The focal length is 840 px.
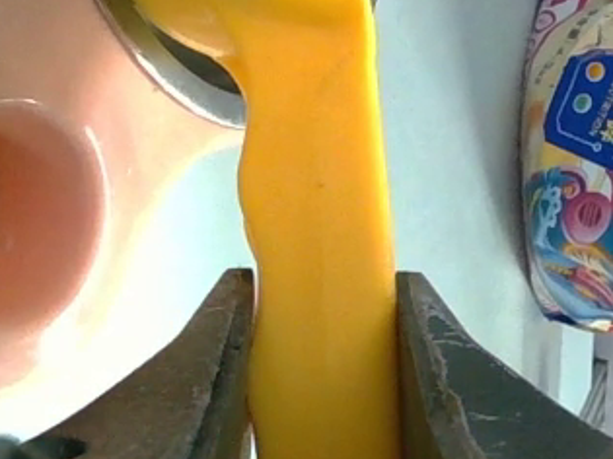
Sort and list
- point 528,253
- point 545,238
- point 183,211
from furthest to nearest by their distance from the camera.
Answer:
point 528,253 > point 545,238 > point 183,211

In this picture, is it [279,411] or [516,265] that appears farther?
[516,265]

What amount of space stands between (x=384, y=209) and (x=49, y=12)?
6.2 centimetres

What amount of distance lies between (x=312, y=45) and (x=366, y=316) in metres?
0.042

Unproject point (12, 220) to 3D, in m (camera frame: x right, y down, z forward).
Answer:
(-0.052, -0.002, 0.153)

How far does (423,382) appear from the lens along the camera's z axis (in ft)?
0.312

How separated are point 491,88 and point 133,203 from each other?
0.393 m

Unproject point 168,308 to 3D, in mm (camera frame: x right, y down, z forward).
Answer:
(-41, 23, 255)

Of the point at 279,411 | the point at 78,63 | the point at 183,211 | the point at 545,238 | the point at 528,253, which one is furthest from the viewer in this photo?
the point at 528,253

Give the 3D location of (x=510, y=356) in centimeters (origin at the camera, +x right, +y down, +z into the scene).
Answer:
(15.1, 9.3, 61.2)

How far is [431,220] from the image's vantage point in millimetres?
442

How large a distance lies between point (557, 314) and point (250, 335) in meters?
0.552

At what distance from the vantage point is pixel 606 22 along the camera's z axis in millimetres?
515

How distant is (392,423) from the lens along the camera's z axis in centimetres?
11.9

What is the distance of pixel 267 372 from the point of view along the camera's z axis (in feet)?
0.388

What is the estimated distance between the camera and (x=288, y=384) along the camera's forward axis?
0.386ft

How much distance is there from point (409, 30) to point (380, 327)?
293mm

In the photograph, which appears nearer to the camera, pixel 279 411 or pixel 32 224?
pixel 279 411

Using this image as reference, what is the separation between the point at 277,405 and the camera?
0.385 ft

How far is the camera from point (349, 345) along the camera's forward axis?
0.390 feet

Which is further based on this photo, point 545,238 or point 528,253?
point 528,253

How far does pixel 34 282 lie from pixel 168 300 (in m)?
0.108

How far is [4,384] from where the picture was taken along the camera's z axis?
135 millimetres
